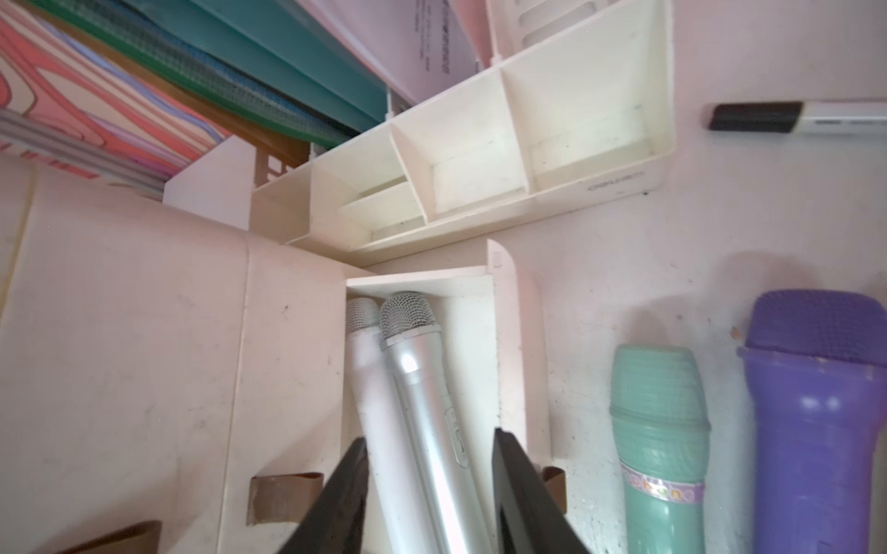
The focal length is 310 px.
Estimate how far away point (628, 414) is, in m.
0.169
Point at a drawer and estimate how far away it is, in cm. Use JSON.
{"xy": [508, 336], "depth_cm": 17.2}
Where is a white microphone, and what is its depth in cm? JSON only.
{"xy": [369, 384], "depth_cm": 24.0}
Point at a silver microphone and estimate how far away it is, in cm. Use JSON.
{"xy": [422, 392], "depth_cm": 22.4}
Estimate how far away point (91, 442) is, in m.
0.113
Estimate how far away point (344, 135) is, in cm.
26.0
